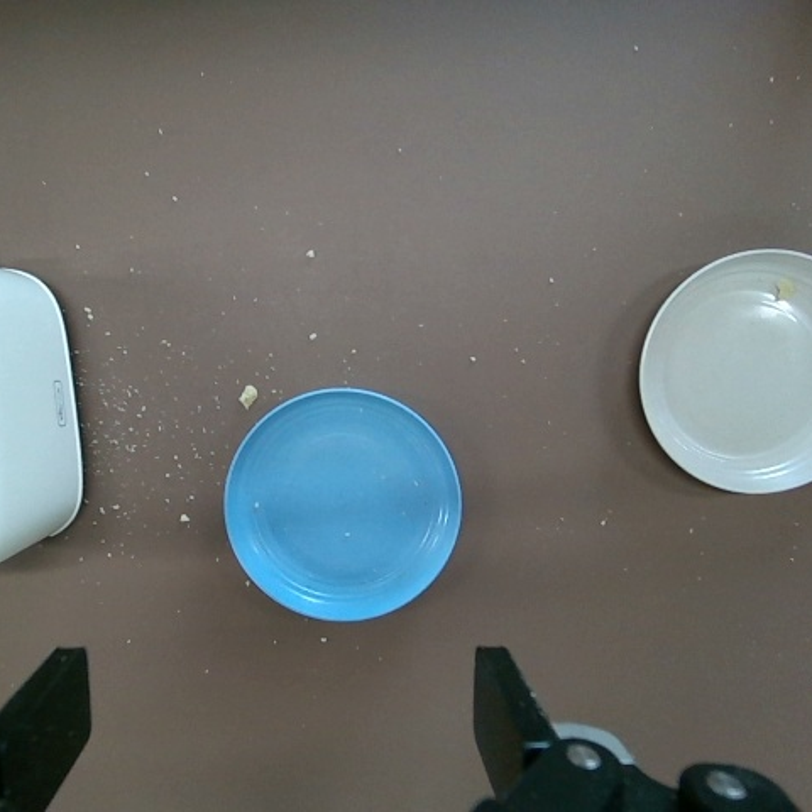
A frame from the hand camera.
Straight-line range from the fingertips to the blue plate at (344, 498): forty centimetres.
